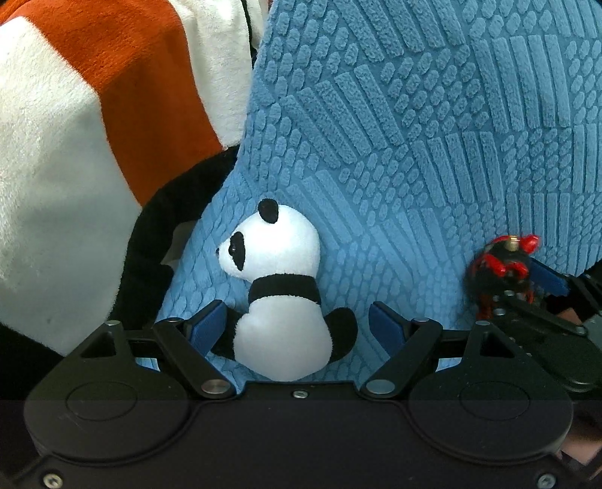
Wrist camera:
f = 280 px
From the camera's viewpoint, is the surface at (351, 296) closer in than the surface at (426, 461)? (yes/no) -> No
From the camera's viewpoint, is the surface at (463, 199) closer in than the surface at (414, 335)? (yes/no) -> No
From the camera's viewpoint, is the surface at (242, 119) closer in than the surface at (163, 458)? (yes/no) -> No
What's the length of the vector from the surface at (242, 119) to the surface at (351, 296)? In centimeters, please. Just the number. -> 17.0
